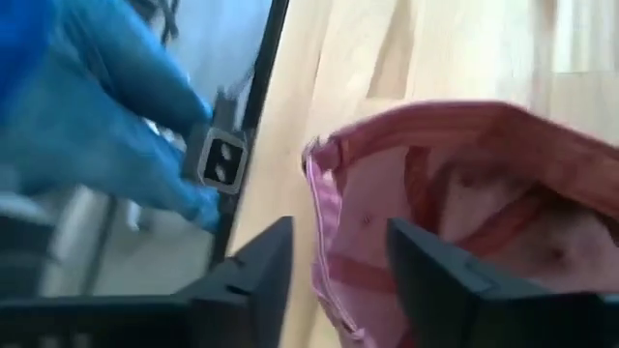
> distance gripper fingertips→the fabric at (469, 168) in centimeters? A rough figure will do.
12
